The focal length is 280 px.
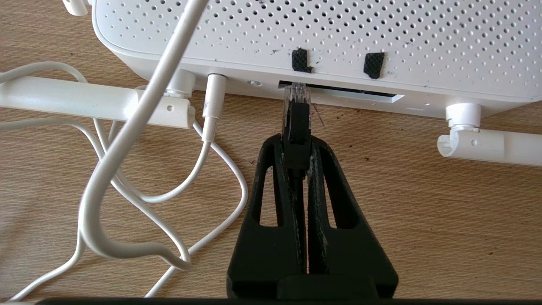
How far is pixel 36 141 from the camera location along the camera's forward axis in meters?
0.164

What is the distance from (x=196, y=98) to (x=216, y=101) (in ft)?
0.115

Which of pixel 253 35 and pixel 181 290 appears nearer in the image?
pixel 253 35

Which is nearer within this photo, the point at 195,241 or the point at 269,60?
the point at 269,60

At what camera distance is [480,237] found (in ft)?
0.538

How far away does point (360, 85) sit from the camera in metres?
0.132

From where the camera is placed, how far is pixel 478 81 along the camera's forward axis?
0.130 meters

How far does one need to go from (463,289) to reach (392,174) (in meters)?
0.079

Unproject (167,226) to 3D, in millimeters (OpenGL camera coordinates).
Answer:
(-56, -37, -146)

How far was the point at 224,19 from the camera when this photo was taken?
12.9 cm

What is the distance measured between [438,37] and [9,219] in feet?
0.834

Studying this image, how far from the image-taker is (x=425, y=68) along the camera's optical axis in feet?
0.424

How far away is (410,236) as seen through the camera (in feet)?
0.539

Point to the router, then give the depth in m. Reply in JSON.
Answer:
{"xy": [297, 38], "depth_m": 0.129}

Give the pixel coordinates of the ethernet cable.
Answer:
(297, 122)

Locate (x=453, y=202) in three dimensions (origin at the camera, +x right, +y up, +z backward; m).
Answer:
(0.111, -0.028, -0.166)

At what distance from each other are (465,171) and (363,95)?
8.3cm

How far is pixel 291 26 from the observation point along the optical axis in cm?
12.9

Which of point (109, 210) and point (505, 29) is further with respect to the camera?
point (109, 210)
